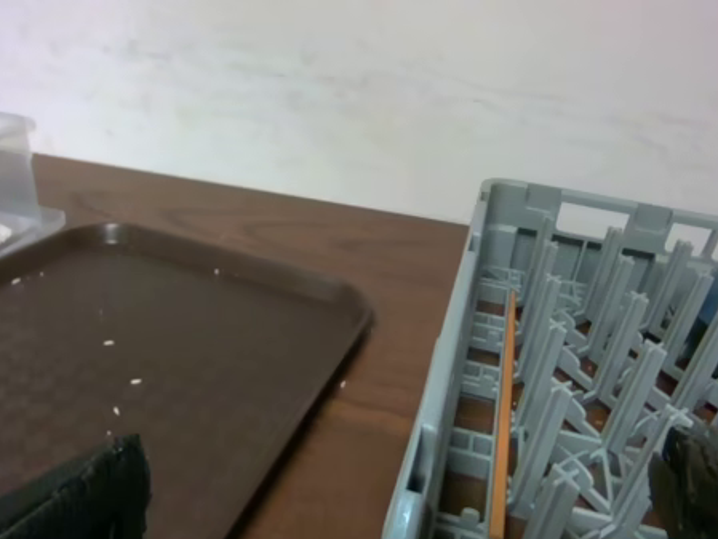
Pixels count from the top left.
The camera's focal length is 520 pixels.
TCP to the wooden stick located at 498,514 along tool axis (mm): 113
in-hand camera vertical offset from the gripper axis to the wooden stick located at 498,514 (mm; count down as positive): +137
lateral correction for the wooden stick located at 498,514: right
